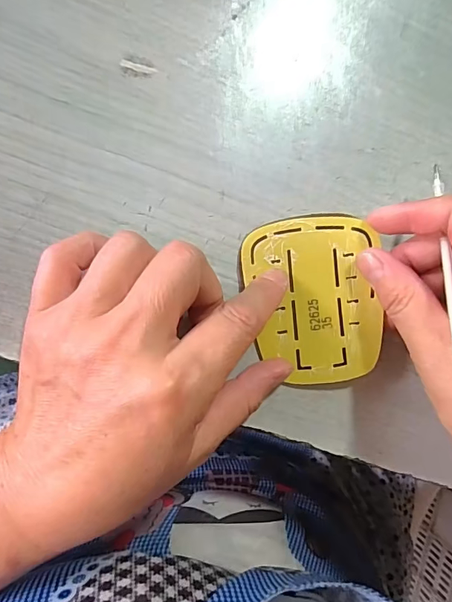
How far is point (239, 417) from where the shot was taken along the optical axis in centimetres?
19.2

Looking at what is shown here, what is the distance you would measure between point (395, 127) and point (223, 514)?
0.825 feet

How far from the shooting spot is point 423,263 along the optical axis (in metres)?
0.202

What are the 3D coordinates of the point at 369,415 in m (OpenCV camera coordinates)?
(0.077, 0.062, 0.225)

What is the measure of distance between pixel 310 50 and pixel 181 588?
0.273 meters

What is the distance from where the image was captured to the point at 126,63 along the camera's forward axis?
20.1 centimetres

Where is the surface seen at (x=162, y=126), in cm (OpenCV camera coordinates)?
(-3.1, -8.6, 20.6)

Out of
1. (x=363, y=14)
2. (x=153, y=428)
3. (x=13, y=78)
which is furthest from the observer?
(x=363, y=14)

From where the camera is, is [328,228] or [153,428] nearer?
[153,428]

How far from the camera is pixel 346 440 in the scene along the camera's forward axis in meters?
0.221

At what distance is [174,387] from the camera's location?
0.488 ft

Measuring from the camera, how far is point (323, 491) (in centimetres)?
35.2

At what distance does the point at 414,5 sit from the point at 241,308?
0.195 m

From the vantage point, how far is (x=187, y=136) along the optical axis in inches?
8.19

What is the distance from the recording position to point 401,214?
0.632 feet

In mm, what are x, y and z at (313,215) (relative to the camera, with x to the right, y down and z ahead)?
(45, -44, 216)

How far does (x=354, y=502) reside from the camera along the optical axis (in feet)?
1.335

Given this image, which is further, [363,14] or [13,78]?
[363,14]

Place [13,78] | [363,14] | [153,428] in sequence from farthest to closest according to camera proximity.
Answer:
[363,14] → [13,78] → [153,428]

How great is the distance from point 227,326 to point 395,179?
0.133 m

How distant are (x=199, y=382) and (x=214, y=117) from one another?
0.134 metres

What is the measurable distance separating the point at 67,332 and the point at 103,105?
114 millimetres
